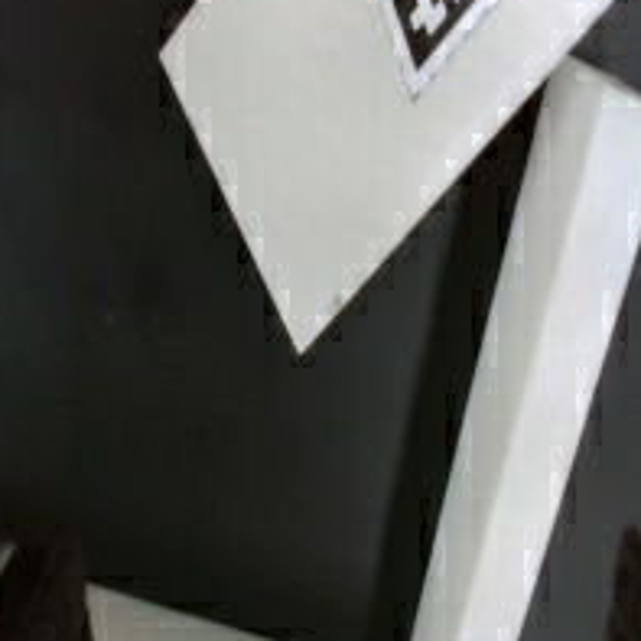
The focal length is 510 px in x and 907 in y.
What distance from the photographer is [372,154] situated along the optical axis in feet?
0.437

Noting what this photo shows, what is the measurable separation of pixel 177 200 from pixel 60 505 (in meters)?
0.084

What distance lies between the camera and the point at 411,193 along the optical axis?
5.35 inches

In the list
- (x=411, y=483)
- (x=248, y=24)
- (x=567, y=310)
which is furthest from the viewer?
(x=411, y=483)

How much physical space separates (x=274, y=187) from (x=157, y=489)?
0.094 metres

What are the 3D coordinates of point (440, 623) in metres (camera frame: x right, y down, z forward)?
(0.044, 0.062, 0.189)

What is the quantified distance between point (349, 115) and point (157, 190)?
0.227ft

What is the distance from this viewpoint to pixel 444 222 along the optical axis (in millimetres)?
170

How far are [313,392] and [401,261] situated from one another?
41mm

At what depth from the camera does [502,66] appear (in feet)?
0.422

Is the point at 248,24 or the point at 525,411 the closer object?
the point at 248,24

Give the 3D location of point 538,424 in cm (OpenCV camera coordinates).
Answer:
(6.6, 1.8, 15.5)

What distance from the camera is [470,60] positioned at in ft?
0.420

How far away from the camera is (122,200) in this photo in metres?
0.165

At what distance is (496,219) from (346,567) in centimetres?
9.5

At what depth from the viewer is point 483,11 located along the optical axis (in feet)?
0.411

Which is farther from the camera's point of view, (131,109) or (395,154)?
(131,109)

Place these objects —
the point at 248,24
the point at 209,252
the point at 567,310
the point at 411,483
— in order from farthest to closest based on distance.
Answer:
1. the point at 411,483
2. the point at 209,252
3. the point at 567,310
4. the point at 248,24

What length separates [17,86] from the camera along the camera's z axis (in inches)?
6.13

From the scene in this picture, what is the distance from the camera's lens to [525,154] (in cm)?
16.5

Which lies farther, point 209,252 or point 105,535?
point 105,535

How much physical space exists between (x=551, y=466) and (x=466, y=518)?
0.102 ft

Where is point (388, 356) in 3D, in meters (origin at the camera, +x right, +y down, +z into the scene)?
(0.024, 0.007, 0.182)
